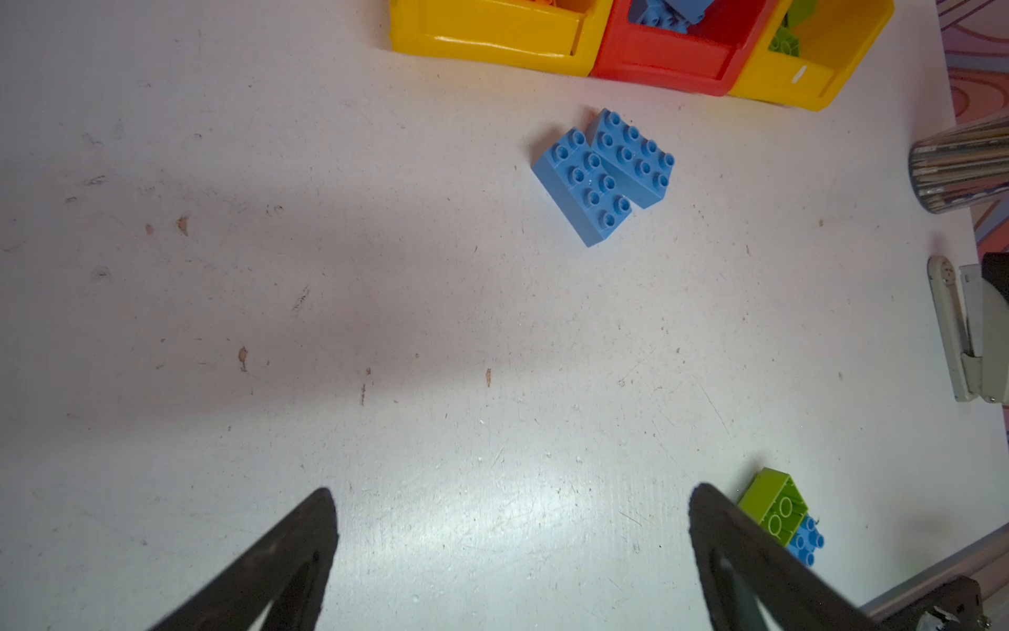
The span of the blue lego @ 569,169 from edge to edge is 1.4 in.
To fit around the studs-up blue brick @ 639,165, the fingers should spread 1.4 in.
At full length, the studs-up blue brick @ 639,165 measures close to 2.6 in.
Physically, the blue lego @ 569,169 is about 2.4 in in length.
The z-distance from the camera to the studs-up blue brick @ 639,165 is 9.3 in.
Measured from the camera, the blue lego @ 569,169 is 8.7 in away.
